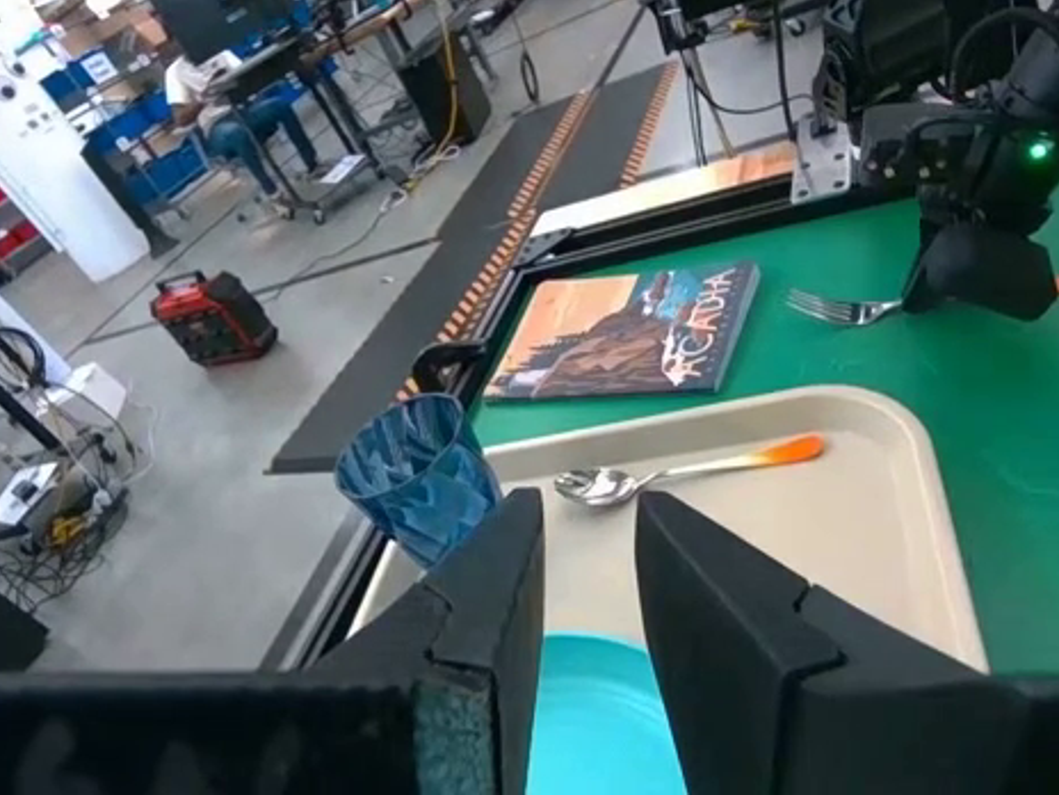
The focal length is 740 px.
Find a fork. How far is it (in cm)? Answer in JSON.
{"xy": [854, 314], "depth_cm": 63.9}
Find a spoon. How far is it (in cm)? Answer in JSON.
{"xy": [601, 487], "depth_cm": 56.2}
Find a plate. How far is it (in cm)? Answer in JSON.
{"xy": [601, 750], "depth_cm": 39.0}
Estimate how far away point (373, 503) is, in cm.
47.4
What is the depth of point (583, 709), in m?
0.413
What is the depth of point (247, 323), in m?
3.873
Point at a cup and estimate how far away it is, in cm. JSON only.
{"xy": [414, 510], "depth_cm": 48.0}
